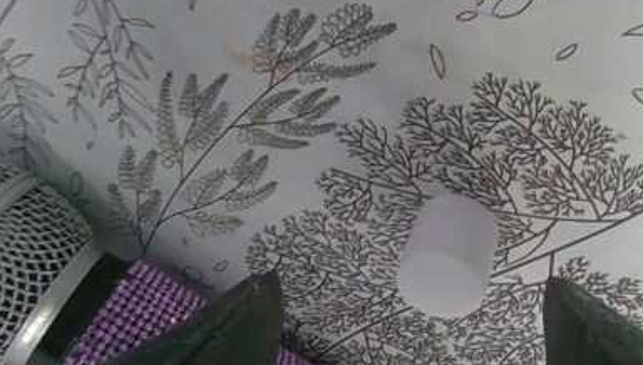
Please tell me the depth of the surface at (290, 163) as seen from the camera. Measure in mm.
174 mm
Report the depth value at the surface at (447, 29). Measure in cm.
13.9 cm
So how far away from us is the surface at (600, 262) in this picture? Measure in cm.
15.9 cm
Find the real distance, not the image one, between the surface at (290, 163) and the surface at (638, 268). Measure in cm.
8.5 cm
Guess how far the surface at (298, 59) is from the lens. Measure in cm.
15.5 cm
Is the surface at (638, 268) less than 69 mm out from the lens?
no
